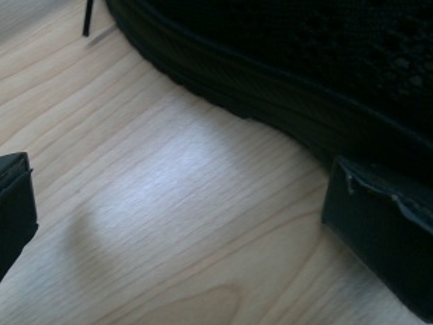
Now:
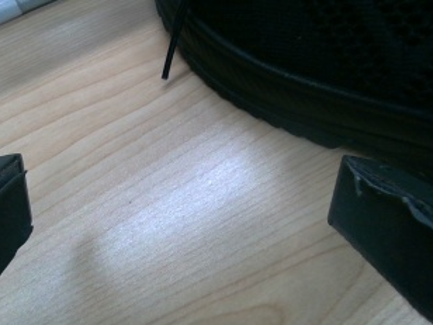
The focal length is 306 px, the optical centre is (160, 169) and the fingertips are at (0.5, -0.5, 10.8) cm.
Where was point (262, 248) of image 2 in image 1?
[217, 227]
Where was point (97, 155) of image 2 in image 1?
[41, 144]
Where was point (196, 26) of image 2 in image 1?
out of view
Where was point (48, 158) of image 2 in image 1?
out of view
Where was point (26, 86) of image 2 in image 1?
out of view
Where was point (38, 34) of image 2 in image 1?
out of view
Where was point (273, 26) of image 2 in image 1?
out of view
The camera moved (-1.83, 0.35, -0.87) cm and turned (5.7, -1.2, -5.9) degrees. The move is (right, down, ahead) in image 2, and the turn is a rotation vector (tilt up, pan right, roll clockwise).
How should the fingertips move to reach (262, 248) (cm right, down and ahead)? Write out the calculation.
Same point in image 1: (217, 227)
Lens distortion: small
With the camera's turn undone = (217, 227) rotated by (-5.7, 1.2, 5.9) degrees = (217, 266)
Parallax in x = 217 - 262 = -45 px
Pixels from centre = 217 - 160 = 57 px
Depth = (focal length · move right - pixels from centre · move ahead) / parallax = (306 · (-1.83) - 57 · (-0.87)) / (-45) = (-559.98 - (-49.59)) / (-45) = -510.39 / (-45) = 11.3 cm
Right of the camera = (x - centre x) · depth / focal length = (262 - 160) · 11.3 / 306 = 3.8 cm
Down from the camera = (y - centre y) · depth / focal length = (248 - 169) · 11.3 / 306 = 2.9 cm
Offset = (right, down, depth) - fingertips = (3.8, 2.9, 11.3) - (0.5, -0.5, 10.8) = (3.3, 3.4, 0.5) cm
Is that point where the fingertips would close? no
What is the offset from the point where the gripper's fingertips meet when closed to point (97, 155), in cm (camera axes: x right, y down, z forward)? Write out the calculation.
Same point in image 1: (41, 144)
Lens distortion: small
With the camera's turn undone = (41, 144) rotated by (-5.7, 1.2, 5.9) degrees = (50, 163)
Parallax in x = 50 - 97 = -47 px
Pixels from centre = 50 - 160 = -110 px
Depth = (focal length · move right - pixels from centre · move ahead) / parallax = (306 · (-1.83) - (-110) · (-0.87)) / (-47) = (-559.98 - 95.7) / (-47) = -655.68 / (-47) = 14.0 cm
Right of the camera = (x - centre x) · depth / focal length = (97 - 160) · 14.0 / 306 = -2.9 cm
Down from the camera = (y - centre y) · depth / focal length = (155 - 169) · 14.0 / 306 = -0.6 cm
Offset = (right, down, depth) - fingertips = (-2.9, -0.6, 14.0) - (0.5, -0.5, 10.8) = (-3.4, -0.1, 3.2) cm
Is that point where the fingertips would close? no
